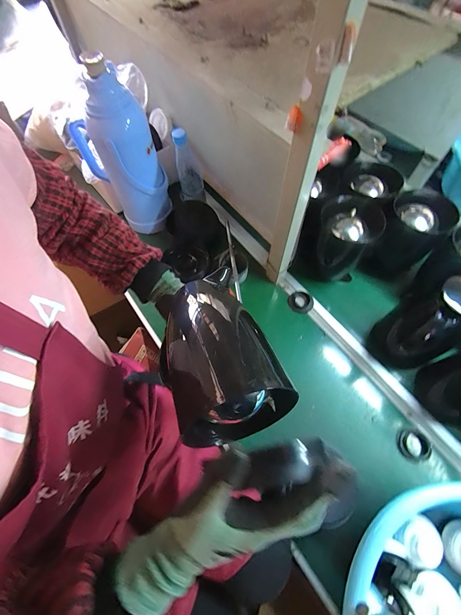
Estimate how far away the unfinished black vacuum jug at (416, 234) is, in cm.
67.2
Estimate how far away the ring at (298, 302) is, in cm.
69.4
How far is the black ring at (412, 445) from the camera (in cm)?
54.6
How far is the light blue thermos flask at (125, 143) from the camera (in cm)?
65.6
